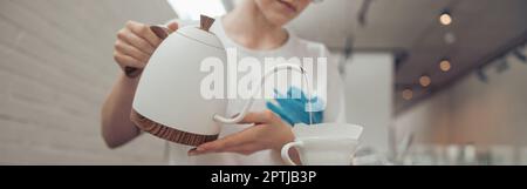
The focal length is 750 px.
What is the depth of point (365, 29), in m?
1.690
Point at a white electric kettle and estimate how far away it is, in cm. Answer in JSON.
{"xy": [182, 88], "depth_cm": 121.2}
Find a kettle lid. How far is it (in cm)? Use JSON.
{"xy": [202, 33], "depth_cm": 124.1}
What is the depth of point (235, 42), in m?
1.321
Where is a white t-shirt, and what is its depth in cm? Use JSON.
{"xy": [259, 103], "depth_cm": 131.3}
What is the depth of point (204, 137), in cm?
123.2
